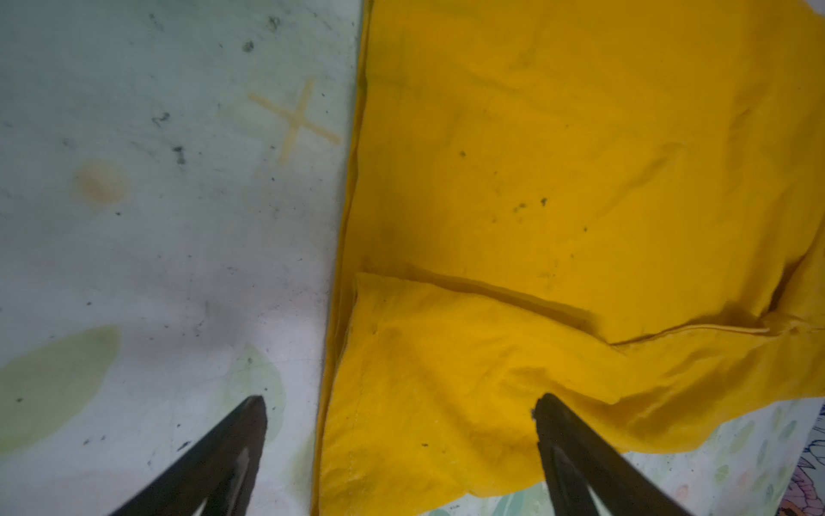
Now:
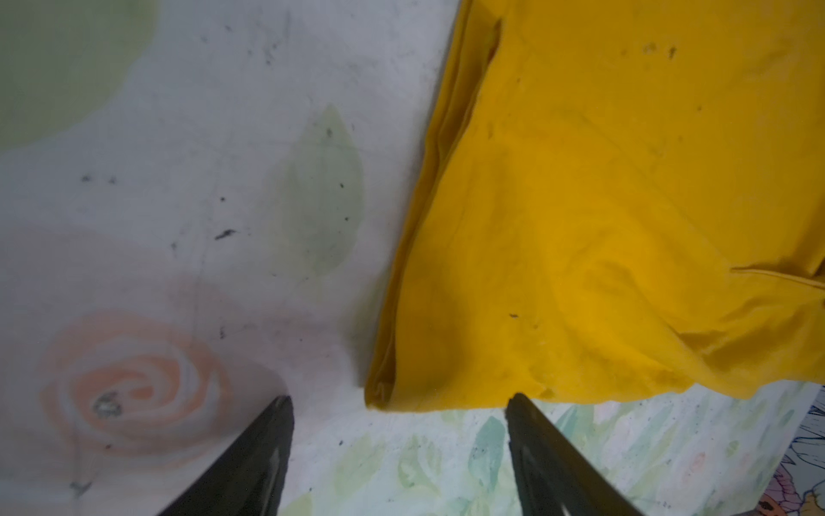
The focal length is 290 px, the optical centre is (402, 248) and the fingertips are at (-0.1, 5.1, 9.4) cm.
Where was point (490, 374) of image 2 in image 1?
[413, 490]
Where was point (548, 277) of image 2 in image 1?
[457, 403]
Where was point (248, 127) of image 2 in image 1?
[189, 377]
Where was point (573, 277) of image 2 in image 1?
[483, 393]
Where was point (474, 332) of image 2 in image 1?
[394, 461]
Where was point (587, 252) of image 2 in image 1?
[492, 372]
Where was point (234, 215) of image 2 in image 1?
[188, 432]
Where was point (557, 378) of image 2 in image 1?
[474, 484]
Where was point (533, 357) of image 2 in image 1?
[450, 470]
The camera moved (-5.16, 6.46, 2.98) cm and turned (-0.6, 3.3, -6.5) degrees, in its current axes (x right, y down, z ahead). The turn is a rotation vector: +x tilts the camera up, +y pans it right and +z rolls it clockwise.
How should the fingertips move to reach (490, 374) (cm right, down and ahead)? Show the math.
Same point in image 1: (413, 490)
Lens distortion: small
Corrected for the turn = (413, 490) rotated by (0.6, -3.3, 6.5) degrees = (369, 484)
Shift in x = 369 - 490 = -121 px
Pixels from centre = 369 - 402 = -33 px
Depth = (focal length × move right - pixels from centre × move ahead) / shift = (290 × (-5.16) - (-33) × 2.98) / (-121) = (-1496.4 - (-98.34)) / (-121) = -1398.06 / (-121) = 11.6 cm
Right of the camera ≈ 3.5 cm
Down from the camera ≈ 4.7 cm
From the fingertips = (right, down, depth) - fingertips = (3.5, 4.7, 11.6) - (-0.1, 5.1, 9.4) = (3.6, -0.4, 2.2) cm
Between the fingers? no
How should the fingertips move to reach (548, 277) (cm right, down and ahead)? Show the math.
Same point in image 1: (457, 403)
Lens distortion: small
Corrected for the turn = (457, 403) rotated by (0.6, -3.3, 6.5) degrees = (422, 402)
Shift in x = 422 - 548 = -126 px
Pixels from centre = 422 - 402 = 20 px
Depth = (focal length × move right - pixels from centre × move ahead) / shift = (290 × (-5.16) - 20 × 2.98) / (-126) = (-1496.4 - 59.6) / (-126) = -1556 / (-126) = 12.3 cm
Right of the camera = (x - centre x) × depth / focal length = (548 - 402) × 12.3 / 290 = 6.2 cm
Down from the camera = (y - centre y) × depth / focal length = (277 - 248) × 12.3 / 290 = 1.2 cm
From the fingertips = (right, down, depth) - fingertips = (6.2, 1.2, 12.3) - (-0.1, 5.1, 9.4) = (6.3, -3.9, 2.9) cm
Between the fingers? no
